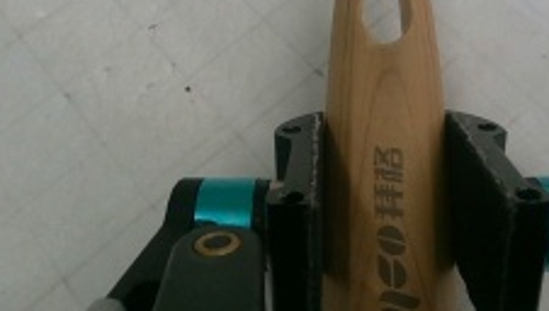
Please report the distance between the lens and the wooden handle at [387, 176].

Somewhere near 81 millimeters.

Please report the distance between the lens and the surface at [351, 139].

Somewhere near 84 millimeters.

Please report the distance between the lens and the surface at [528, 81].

Somewhere near 115 millimeters.

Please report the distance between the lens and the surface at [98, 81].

Somewhere near 131 millimeters.

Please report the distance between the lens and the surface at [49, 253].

Somewhere near 119 millimeters.

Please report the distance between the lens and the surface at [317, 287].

Somewhere near 73 millimeters.

